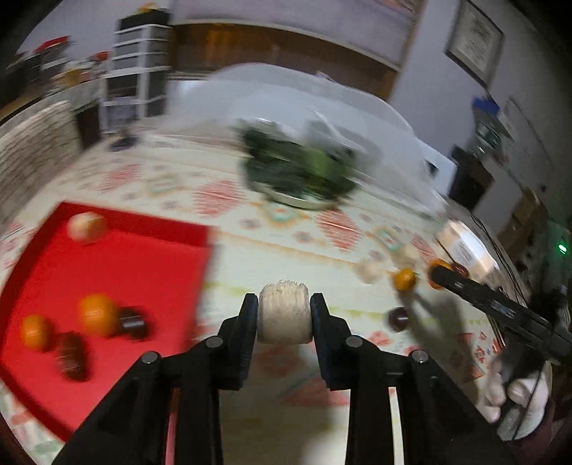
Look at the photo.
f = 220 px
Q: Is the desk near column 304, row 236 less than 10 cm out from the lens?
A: No.
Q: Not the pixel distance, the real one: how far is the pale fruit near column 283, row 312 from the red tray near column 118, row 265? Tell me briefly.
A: Looks like 18.8 cm.
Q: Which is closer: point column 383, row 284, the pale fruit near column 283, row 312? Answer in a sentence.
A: That would be the pale fruit near column 283, row 312.
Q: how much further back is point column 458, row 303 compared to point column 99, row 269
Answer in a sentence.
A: It's 10.7 cm deeper.
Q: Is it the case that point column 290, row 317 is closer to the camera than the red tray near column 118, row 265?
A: Yes.
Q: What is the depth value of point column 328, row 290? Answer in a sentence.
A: I'd estimate 23.6 cm.
